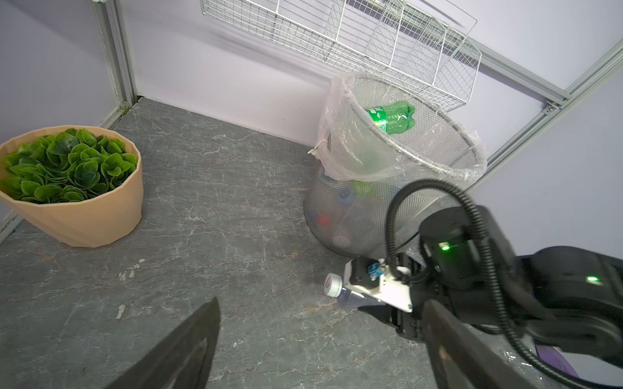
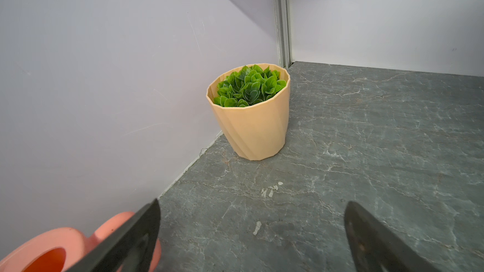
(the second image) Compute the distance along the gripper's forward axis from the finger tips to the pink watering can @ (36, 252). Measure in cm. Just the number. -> 3.0
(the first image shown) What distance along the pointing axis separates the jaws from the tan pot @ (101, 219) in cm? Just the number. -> 18.5
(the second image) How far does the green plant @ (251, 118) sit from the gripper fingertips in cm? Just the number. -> 17.0
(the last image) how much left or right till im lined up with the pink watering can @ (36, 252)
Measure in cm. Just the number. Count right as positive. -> -17.6
